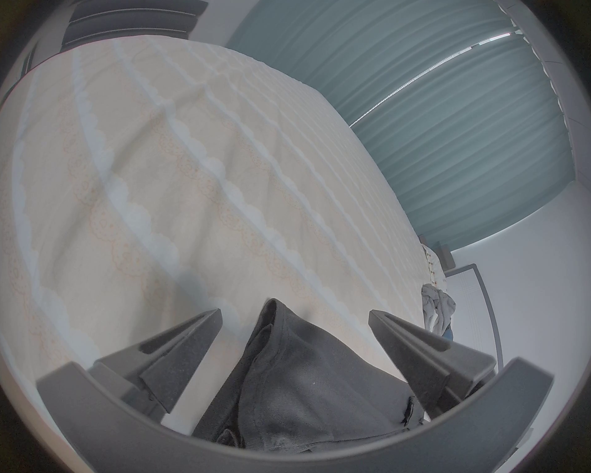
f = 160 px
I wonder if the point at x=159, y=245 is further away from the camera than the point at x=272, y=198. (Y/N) N.
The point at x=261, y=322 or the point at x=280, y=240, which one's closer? The point at x=261, y=322.
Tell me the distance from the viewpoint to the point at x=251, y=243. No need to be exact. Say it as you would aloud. Thirteen centimetres.
